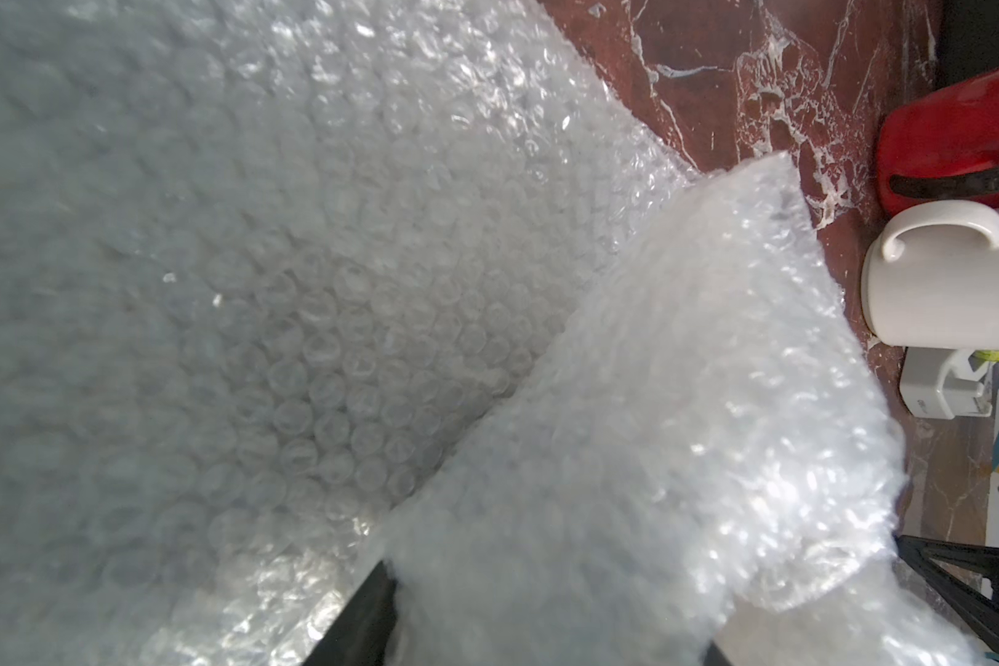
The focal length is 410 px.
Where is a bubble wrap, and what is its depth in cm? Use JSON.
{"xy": [284, 199], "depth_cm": 10.2}
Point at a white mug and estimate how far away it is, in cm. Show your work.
Pixel: (965, 266)
Edges: (964, 348), (965, 201)
Span in pixels = √((965 - 964)² + (348 - 201)²) = 147 px
True span ≈ 9.2 cm
Depth = focal length · true span / span in pixels = 410 · 9.2 / 147 = 25.7 cm
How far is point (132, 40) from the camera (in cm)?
8.7
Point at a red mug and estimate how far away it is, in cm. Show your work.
Pixel: (990, 143)
Edges: (979, 75), (986, 204)
Span in pixels = √((986 - 979)² + (204 - 75)²) = 129 px
True span ≈ 8.3 cm
Depth = focal length · true span / span in pixels = 410 · 8.3 / 129 = 26.4 cm
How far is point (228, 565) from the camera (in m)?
0.11
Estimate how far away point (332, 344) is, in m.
0.12
